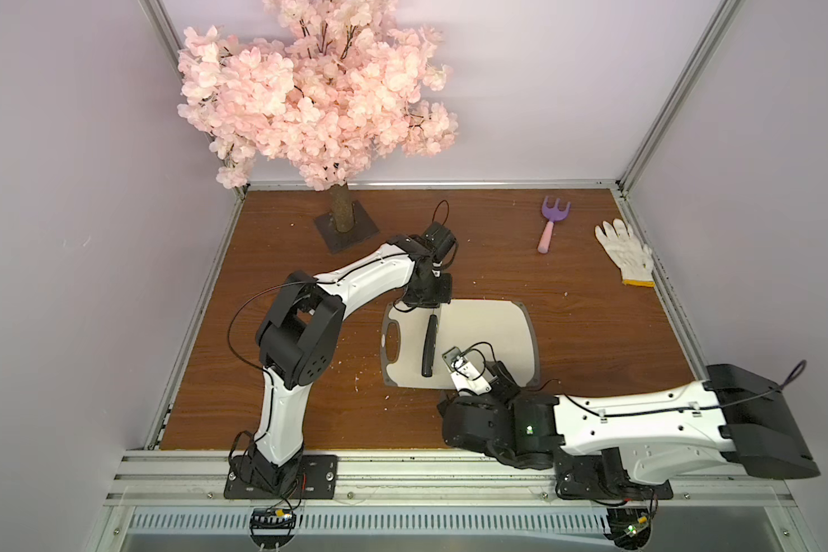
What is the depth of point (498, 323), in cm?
94.6
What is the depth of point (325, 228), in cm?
113.7
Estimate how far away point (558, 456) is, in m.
0.530
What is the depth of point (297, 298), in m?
0.532
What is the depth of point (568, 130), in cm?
111.0
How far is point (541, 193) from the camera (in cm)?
121.0
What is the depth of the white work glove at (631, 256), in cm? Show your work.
True span: about 19.6 cm
Edge pixels: (612, 225), (650, 287)
Apparent span = sqrt((650 - 612)^2 + (287 - 225)^2) = 73 px
Focal length: about 410 px
Distance from the camera = focal length * true span / apparent span = 410 * 19.6 / 73 = 110.1 cm
